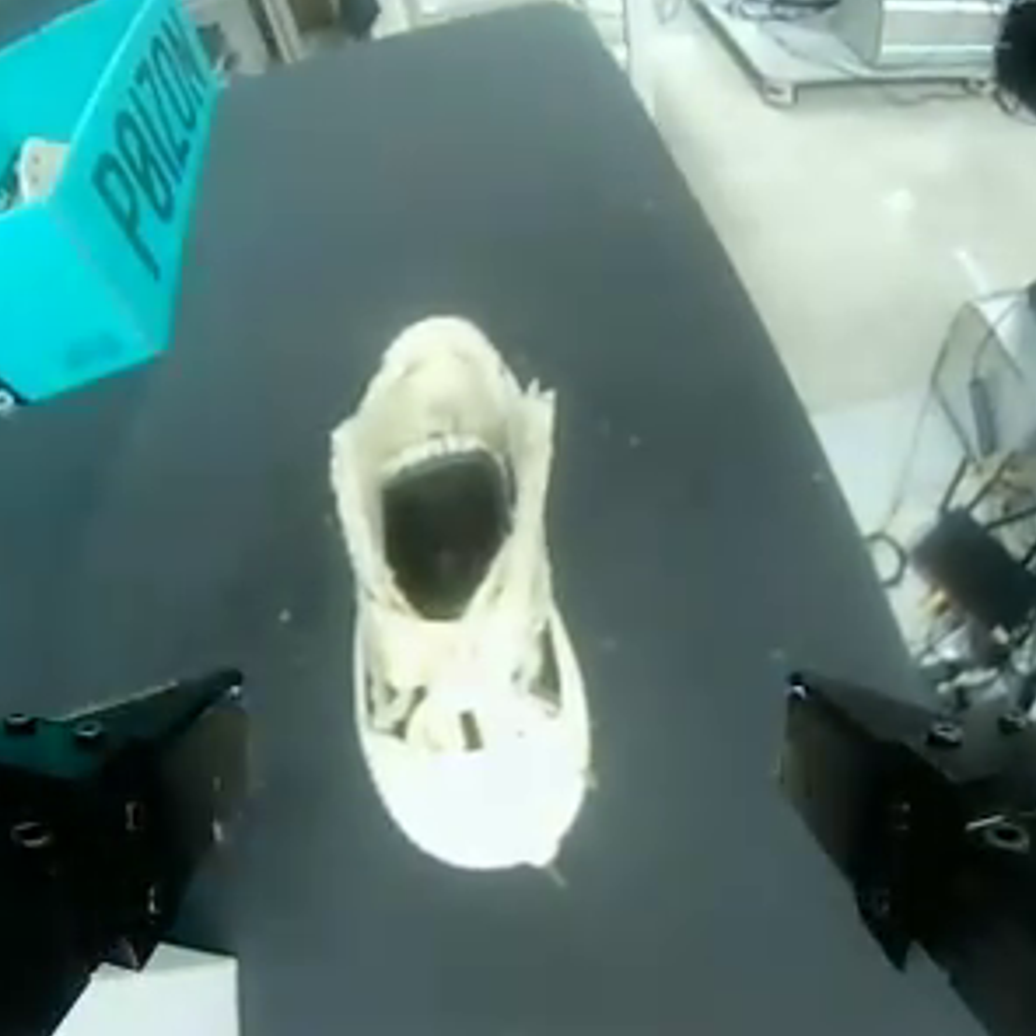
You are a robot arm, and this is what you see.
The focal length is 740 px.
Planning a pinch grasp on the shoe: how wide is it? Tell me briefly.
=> It measures about 0.073 m.
